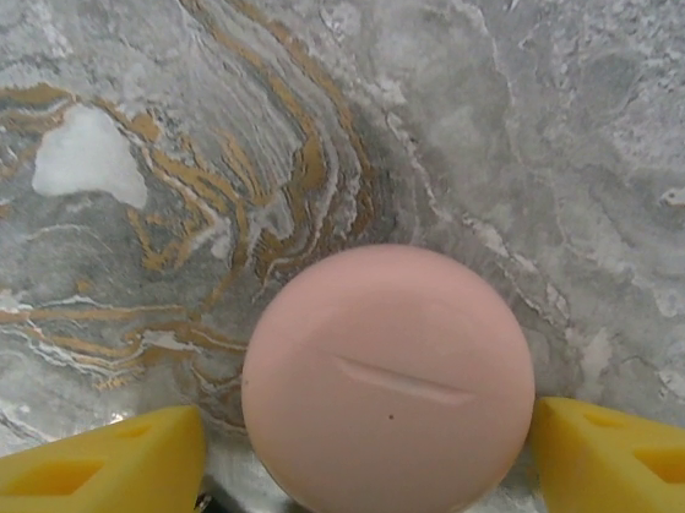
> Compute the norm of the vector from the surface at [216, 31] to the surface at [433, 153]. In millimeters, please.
45
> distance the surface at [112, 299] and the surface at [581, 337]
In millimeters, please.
92
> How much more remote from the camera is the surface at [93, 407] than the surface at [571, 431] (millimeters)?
20
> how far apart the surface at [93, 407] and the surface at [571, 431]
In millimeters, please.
90
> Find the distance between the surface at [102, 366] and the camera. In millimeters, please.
96
